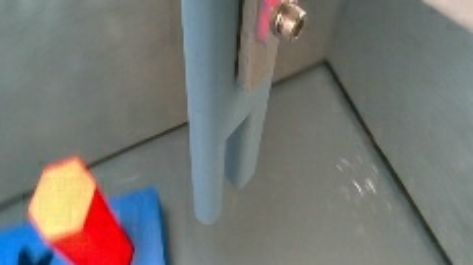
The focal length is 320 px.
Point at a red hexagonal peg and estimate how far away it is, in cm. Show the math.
Pixel: (68, 208)
Endpoints: (52, 243), (109, 209)
Size in pixels = √((109 − 52)² + (243 − 209)²) = 66 px
True size ≈ 4.0 cm
Depth = focal length × true size ÷ size in pixels = 320 × 4.0 ÷ 66 = 19.4 cm
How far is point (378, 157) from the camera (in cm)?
37.1
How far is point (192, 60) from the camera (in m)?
0.144
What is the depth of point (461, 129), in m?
0.317
